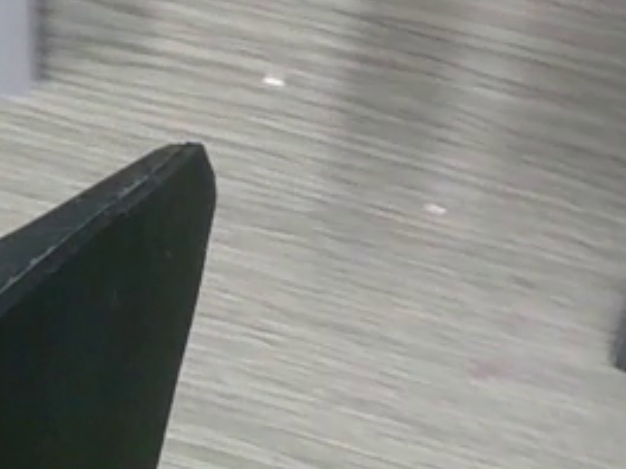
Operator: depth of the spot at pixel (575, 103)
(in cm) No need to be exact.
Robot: I'd say 23 centimeters.
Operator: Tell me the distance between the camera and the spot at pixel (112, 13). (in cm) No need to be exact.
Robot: 26 centimeters.
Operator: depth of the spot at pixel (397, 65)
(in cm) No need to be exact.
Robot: Somewhere near 24 centimeters.
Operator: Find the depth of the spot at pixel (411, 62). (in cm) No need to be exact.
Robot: About 24 centimeters from the camera.
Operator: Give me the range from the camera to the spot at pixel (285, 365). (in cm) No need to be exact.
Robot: About 27 centimeters.
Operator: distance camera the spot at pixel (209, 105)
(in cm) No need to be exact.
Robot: Its depth is about 26 centimeters.
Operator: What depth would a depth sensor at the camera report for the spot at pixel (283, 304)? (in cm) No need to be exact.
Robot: Close to 27 centimeters.
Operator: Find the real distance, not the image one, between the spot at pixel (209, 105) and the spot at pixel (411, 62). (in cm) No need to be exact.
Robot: Roughly 5 centimeters.
